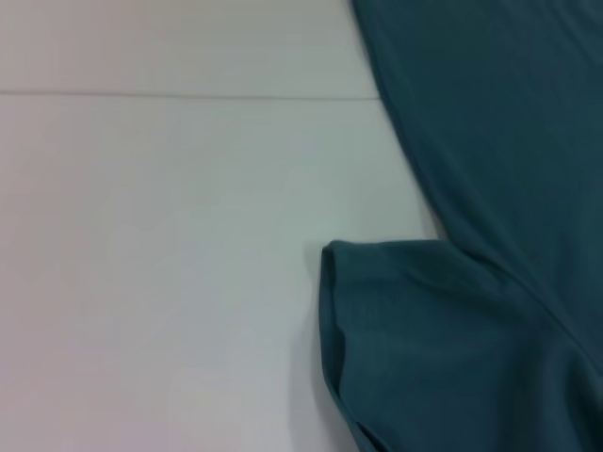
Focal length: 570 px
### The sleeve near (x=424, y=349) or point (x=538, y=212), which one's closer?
the sleeve near (x=424, y=349)

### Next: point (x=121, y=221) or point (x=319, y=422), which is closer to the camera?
point (x=319, y=422)

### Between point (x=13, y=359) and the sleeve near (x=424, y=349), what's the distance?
approx. 165 millimetres

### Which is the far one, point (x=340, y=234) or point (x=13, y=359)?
point (x=340, y=234)

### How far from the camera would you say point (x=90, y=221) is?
approx. 264 millimetres

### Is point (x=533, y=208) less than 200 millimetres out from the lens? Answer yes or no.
no

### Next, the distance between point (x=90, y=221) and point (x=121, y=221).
approx. 13 millimetres

